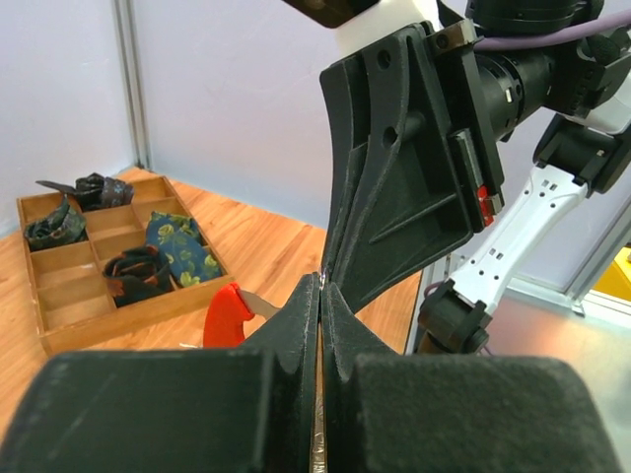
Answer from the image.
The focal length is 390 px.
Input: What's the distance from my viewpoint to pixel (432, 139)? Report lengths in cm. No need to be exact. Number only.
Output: 17
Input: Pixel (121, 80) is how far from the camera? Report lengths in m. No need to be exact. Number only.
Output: 0.84
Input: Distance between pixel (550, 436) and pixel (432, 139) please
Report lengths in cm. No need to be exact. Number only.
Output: 15
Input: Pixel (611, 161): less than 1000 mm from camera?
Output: Yes.
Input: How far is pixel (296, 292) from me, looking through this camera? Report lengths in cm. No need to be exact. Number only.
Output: 13
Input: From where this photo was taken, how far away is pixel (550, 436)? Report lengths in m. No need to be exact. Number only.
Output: 0.03
